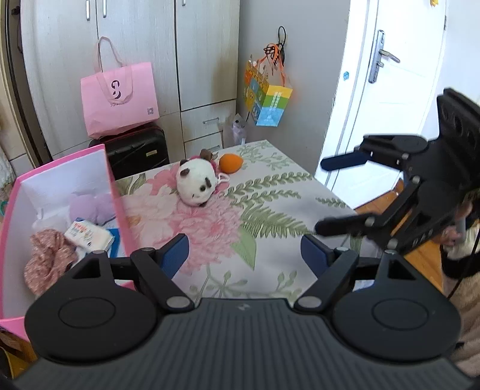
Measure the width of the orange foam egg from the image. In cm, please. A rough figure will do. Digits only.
5
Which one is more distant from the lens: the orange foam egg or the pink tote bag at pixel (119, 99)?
pink tote bag
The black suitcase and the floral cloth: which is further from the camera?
black suitcase
